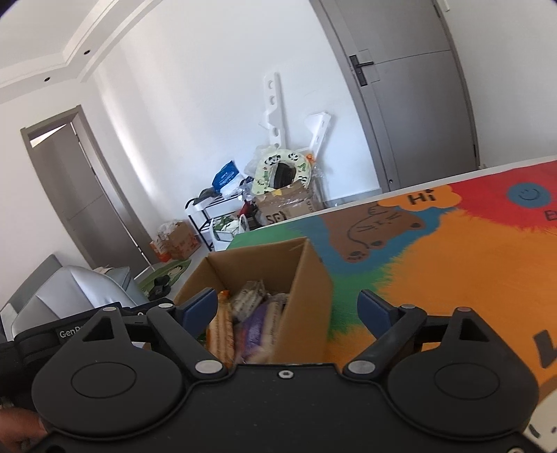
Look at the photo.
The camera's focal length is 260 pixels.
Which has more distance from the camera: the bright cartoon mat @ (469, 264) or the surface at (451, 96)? The surface at (451, 96)
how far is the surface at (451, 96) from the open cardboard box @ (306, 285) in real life ~6.2 feet
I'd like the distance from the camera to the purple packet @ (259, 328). ~0.8 feet
